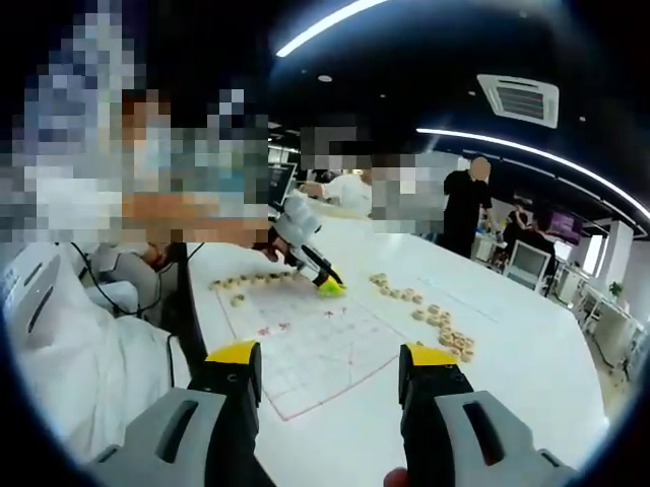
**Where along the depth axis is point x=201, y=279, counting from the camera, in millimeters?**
It's about 371 mm away.

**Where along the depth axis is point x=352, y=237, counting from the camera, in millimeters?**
It's about 905 mm away.

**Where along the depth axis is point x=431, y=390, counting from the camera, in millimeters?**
It's about 61 mm away.

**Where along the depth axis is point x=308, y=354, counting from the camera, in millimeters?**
It's about 265 mm away.

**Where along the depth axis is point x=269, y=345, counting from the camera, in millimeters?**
It's about 266 mm away.

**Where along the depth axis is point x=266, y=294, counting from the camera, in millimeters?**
It's about 382 mm away.

